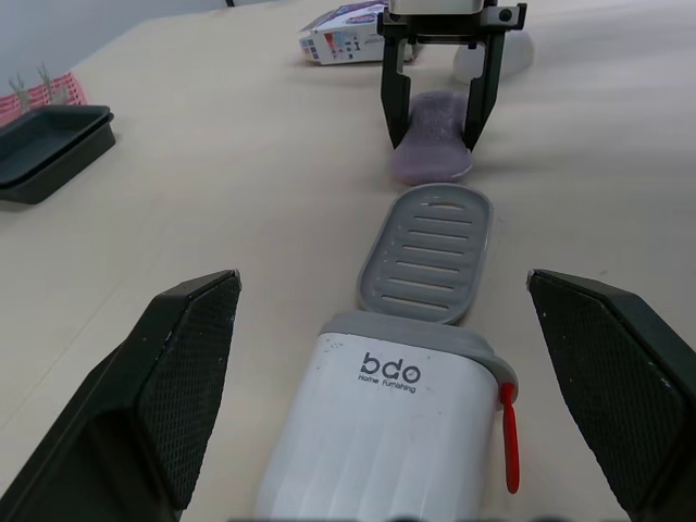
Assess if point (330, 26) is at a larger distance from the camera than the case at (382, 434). Yep
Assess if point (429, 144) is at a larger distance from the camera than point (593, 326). Yep
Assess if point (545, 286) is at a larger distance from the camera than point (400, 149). Nope
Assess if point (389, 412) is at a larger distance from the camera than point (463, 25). Nope
